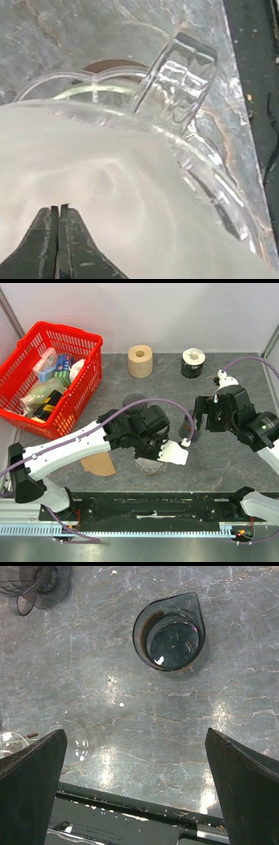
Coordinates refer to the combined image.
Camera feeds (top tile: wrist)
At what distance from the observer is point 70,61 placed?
0.324 metres

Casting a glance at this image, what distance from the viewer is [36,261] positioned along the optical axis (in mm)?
94

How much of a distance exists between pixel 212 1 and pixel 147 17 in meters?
0.040

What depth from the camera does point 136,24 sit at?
0.314 m

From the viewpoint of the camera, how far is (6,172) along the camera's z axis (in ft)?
0.432

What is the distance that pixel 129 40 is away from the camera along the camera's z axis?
31.8cm

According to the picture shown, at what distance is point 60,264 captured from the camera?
0.095m

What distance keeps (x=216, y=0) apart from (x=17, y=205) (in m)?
0.213

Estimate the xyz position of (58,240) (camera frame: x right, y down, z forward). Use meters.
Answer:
(-0.018, 0.023, 0.109)

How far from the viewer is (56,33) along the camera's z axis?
0.318 meters

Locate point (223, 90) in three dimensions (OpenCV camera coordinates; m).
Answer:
(0.051, -0.031, 0.326)

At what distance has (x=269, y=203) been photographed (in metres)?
0.354

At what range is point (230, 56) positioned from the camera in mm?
319

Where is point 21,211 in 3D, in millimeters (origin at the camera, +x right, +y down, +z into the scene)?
(-34, 21, 139)
